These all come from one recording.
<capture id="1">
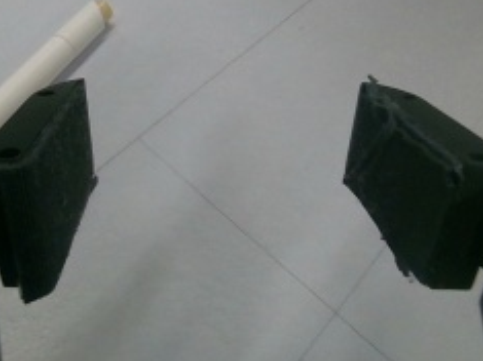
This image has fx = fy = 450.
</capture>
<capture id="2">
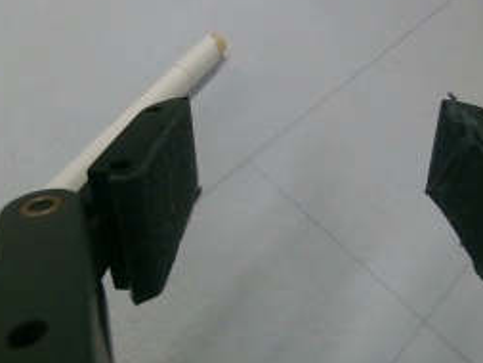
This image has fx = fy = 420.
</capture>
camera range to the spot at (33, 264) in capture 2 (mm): 67
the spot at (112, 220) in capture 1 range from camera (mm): 151
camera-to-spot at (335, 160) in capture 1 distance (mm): 176
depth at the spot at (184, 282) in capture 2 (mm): 154
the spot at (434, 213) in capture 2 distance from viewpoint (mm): 162
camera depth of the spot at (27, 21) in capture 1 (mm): 186
